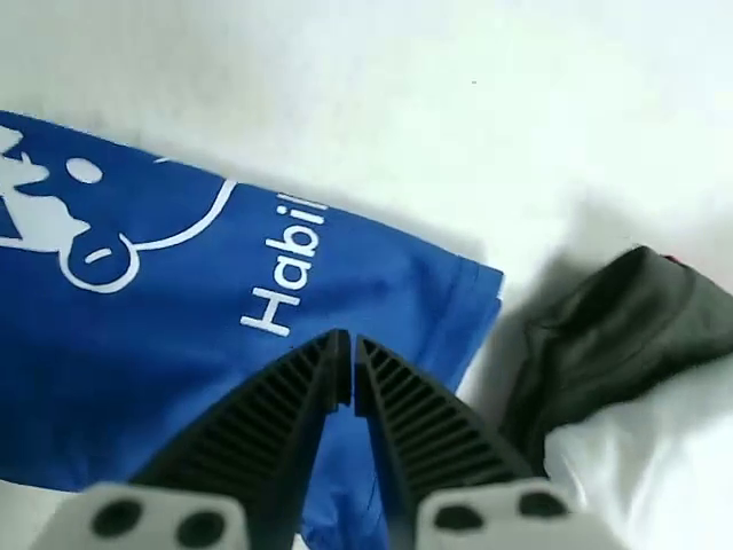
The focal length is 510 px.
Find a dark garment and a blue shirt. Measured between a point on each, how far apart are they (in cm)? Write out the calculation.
Dark garment: pixel (647, 320), depth ≈ 18.5 cm
Blue shirt: pixel (158, 277), depth ≈ 19.7 cm
Gap in the image plane ≈ 18.0 cm
Depth gap = 19.7 - 18.5 = 1.2 cm
Distance = √(gap in the image plane² + depth gap²) = √(18.0² + 1.2²) = 18.0 cm
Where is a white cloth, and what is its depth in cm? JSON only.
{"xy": [647, 463], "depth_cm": 16.6}
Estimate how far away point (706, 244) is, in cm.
22.2
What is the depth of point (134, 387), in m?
0.20
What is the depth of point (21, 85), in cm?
18.8
